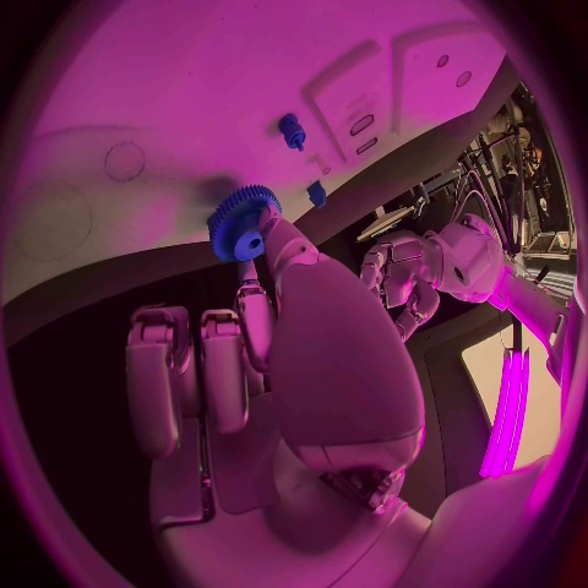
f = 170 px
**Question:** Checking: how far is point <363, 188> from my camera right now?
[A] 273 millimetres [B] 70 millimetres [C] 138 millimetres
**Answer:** [A]

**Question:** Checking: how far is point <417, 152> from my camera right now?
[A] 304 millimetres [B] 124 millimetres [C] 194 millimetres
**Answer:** [C]

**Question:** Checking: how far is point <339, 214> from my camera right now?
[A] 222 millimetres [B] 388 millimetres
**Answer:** [B]

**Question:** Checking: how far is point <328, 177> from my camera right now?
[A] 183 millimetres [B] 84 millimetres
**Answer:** [A]

